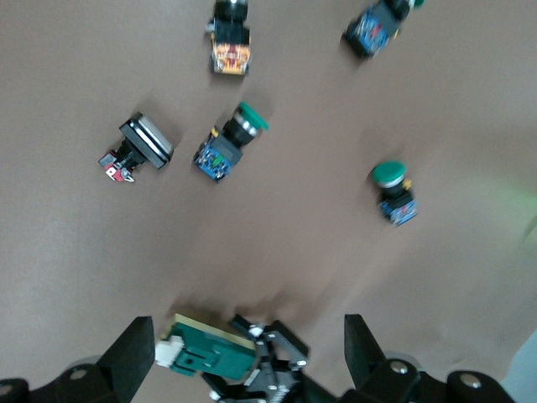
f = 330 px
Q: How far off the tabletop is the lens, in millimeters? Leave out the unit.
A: 343
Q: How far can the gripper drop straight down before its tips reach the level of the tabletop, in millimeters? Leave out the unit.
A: 215
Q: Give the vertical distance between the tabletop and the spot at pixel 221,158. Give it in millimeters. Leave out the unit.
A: 29
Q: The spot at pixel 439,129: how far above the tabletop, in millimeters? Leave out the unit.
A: 0
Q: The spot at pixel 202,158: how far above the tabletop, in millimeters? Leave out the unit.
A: 26
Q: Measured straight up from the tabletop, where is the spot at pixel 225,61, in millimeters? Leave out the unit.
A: 27
